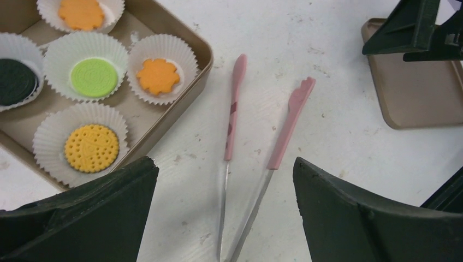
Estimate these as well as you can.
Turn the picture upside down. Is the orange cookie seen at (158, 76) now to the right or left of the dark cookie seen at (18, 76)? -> Left
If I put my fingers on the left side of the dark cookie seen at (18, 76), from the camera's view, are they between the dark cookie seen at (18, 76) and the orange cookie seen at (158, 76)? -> No
